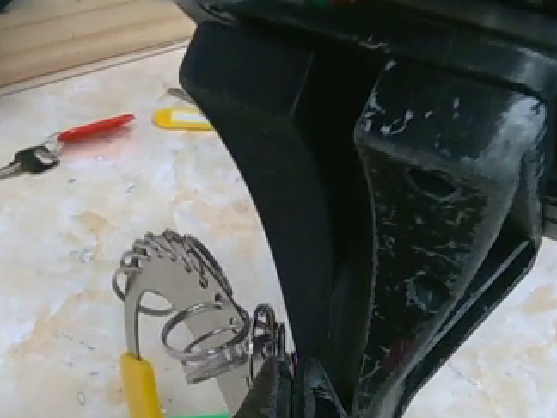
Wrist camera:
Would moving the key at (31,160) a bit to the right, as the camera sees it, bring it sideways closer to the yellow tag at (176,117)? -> yes
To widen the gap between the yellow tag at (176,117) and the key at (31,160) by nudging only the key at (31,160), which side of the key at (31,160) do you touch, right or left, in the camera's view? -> right
